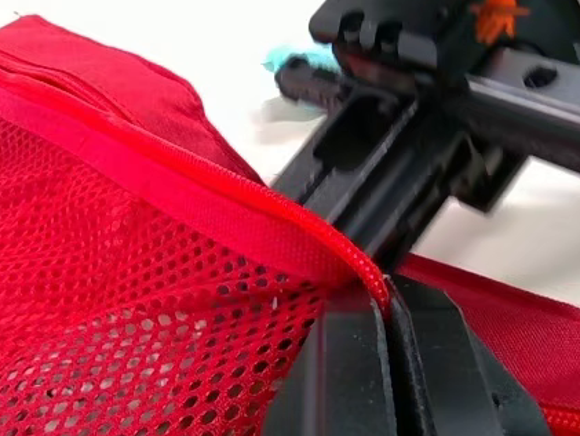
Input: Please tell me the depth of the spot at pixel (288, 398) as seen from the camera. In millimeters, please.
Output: 65 millimeters
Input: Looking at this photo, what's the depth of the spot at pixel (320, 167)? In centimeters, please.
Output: 12 centimeters
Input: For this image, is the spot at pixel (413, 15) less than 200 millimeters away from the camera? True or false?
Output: true
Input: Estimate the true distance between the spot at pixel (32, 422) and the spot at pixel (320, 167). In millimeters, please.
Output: 76 millimeters
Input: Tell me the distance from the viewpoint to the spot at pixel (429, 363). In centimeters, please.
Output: 6 centimeters
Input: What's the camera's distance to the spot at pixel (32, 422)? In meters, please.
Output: 0.10 meters
